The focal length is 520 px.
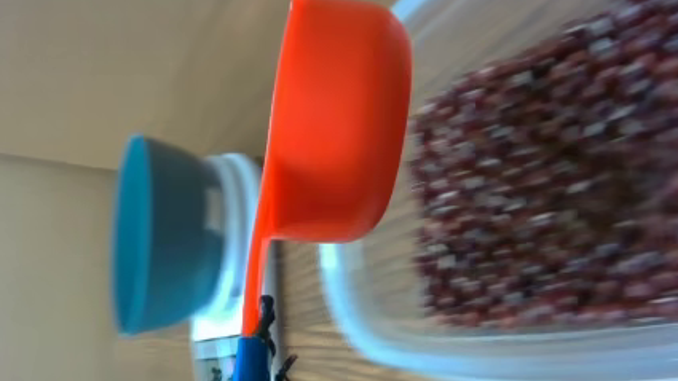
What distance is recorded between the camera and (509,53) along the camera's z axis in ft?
0.757

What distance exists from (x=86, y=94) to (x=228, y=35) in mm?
357

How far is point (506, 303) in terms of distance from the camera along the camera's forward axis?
0.173 m

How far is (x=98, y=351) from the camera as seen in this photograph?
1.064 meters

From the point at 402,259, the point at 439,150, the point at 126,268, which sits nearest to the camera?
the point at 439,150

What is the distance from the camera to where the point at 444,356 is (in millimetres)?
153

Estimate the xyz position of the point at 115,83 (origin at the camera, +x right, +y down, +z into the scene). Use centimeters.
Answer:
(-33.8, -16.2, 75.5)

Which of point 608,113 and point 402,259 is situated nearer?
point 608,113

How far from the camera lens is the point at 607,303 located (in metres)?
0.153

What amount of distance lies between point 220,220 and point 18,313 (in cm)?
87.4

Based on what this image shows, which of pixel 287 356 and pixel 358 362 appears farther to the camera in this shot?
pixel 287 356

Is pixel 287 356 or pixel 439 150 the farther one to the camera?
pixel 287 356

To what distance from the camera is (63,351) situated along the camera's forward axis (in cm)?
102.7

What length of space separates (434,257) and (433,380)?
83 mm

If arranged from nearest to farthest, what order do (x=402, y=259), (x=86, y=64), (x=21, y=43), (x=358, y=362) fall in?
(x=402, y=259), (x=358, y=362), (x=21, y=43), (x=86, y=64)

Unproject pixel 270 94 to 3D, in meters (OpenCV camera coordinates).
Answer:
(-0.060, -0.082, 0.446)

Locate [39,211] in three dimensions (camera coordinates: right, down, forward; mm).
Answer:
(-642, 43, 1033)

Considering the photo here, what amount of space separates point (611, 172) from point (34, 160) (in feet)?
3.758

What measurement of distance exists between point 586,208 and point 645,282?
2.7 cm

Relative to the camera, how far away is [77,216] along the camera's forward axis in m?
1.074

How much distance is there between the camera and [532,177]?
0.583 ft

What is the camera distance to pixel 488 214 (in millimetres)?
185

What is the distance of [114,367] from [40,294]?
24.1 centimetres
